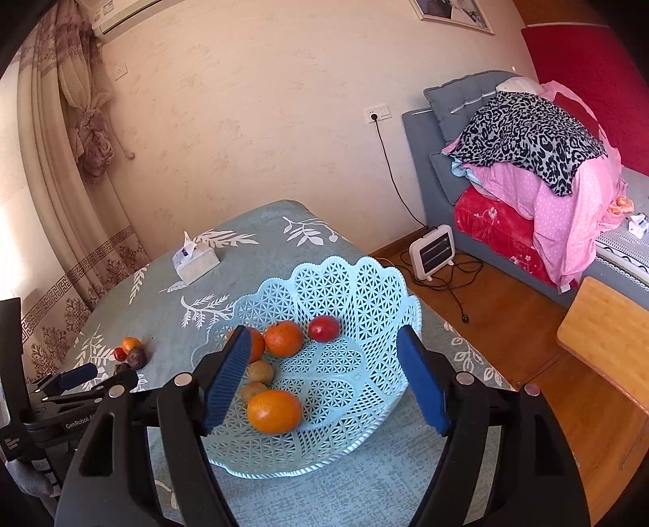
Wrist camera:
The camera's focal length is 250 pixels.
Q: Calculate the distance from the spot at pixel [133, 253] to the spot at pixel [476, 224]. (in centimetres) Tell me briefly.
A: About 192.1 cm apart.
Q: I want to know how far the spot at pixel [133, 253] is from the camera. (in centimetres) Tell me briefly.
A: 108.8 cm or so.
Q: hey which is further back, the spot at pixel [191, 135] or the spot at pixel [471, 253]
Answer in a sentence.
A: The spot at pixel [471, 253] lies farther out.
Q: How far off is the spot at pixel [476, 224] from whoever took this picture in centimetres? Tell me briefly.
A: 120.4 cm, roughly.
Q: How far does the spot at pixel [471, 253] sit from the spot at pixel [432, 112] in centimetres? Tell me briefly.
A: Just about 93.9 cm.
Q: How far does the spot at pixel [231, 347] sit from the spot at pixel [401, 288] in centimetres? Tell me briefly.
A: Roughly 13.5 cm in a straight line.
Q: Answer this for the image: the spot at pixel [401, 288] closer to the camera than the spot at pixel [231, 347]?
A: no
